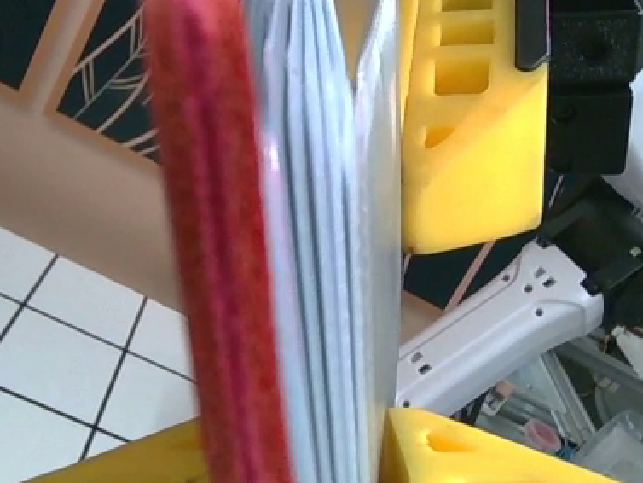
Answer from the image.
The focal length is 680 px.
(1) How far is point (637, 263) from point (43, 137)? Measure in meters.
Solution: 0.578 meters
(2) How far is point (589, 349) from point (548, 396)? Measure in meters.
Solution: 0.273 meters
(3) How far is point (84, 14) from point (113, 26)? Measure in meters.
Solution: 0.030 meters
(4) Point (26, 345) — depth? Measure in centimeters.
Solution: 57.4 centimeters
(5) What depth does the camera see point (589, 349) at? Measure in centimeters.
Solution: 127.0 centimeters
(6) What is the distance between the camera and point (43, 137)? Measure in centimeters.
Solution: 70.4 centimeters
